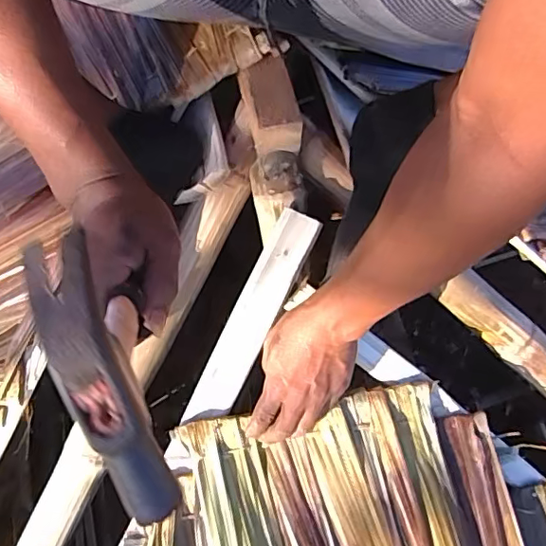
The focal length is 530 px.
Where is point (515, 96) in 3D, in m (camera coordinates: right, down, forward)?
(0.100, -0.072, 0.232)

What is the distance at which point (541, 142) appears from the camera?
0.242 meters

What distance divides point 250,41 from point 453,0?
0.697 feet

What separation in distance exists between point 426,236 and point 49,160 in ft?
0.801

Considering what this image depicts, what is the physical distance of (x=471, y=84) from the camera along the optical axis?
26.1 cm

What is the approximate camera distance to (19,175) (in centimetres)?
61.0

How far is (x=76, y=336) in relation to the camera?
177mm

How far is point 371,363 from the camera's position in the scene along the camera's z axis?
0.562 m

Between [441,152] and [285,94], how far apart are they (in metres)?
0.252

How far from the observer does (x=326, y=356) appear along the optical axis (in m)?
0.473

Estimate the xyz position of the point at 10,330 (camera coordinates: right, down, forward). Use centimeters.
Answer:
(-30.6, 6.9, 59.7)

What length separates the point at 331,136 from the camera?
1.858 feet

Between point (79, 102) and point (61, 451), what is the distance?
438mm

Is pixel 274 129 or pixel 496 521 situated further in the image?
pixel 496 521

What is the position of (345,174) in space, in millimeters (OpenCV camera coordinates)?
(73, -98, 560)

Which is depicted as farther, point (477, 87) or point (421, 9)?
point (421, 9)

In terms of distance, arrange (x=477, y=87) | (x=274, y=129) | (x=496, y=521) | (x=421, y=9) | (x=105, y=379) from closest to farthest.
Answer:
(x=105, y=379)
(x=477, y=87)
(x=421, y=9)
(x=274, y=129)
(x=496, y=521)

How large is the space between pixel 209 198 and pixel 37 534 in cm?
45.7

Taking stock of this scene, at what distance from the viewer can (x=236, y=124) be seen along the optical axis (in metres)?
0.554

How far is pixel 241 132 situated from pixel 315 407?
0.937ft

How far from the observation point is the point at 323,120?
57.3 centimetres

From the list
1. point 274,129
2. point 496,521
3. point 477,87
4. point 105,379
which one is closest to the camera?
point 105,379
